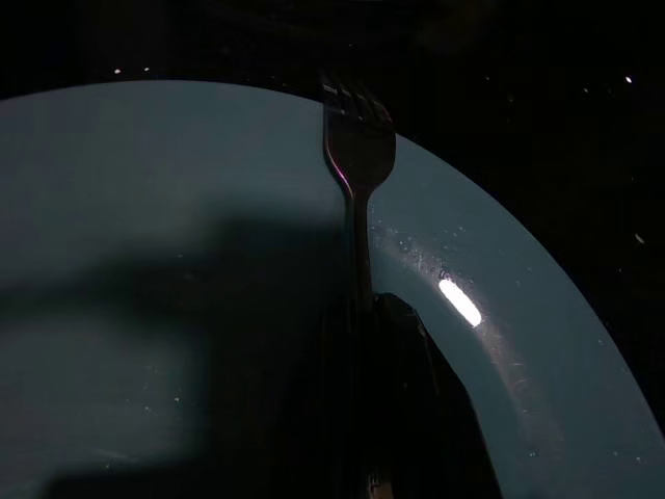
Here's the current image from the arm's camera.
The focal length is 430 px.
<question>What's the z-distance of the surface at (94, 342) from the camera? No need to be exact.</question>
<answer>Close to 9 cm.</answer>
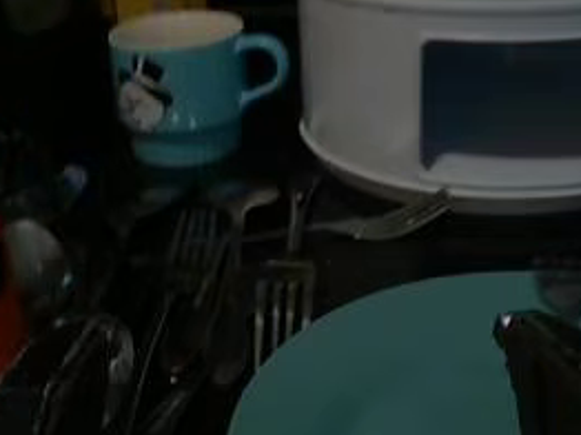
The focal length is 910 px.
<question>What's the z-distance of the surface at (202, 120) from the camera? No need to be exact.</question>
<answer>Close to 55 cm.</answer>
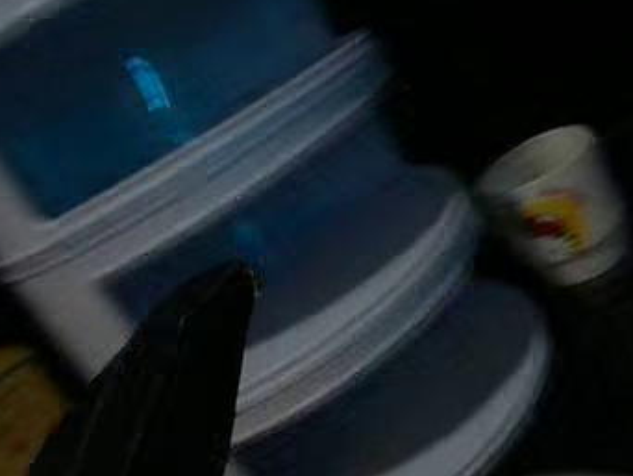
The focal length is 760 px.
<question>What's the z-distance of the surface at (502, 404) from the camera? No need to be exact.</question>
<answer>Close to 41 cm.</answer>
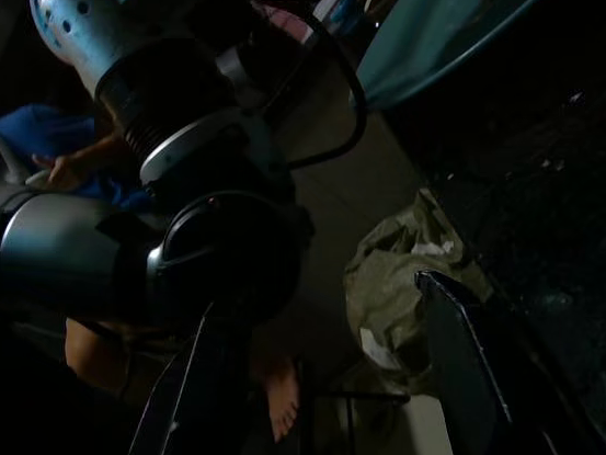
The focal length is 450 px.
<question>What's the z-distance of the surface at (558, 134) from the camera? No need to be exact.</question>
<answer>Close to 17 cm.</answer>
